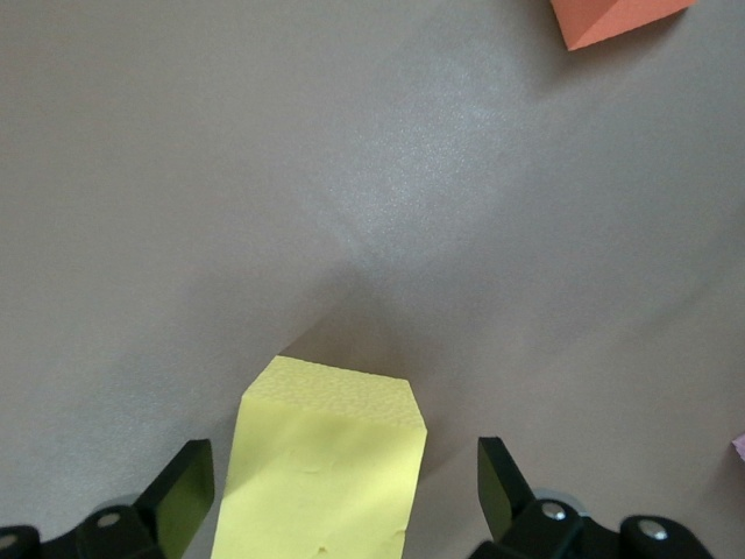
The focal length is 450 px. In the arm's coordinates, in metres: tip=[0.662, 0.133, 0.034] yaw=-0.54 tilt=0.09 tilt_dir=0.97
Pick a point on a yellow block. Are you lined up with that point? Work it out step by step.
Yellow block: pixel (327, 467)
Spot straight below the gripper: (345, 445)
Error right in the image ≈ -0.005 m
Error up in the image ≈ 0.002 m
Image right, in the arm's axes = (cos(yaw), sin(yaw)) = (cos(-0.54), sin(-0.54)) = (0.858, -0.514)
Image up, in the arm's axes = (-sin(yaw), cos(yaw)) = (0.514, 0.858)
Move = error right * image right + error up * image up = -0.005 * (0.858, -0.514) + 0.002 * (0.514, 0.858) = (-0.003, 0.004) m
New position = tip + move = (0.662, 0.133) + (-0.003, 0.004) = (0.659, 0.137) m
Distance to move = sqrt((-0.003)^2 + 0.004^2) = 0.005 m
Lined up (within 0.02 m)? 0.005 < 0.02, so yes
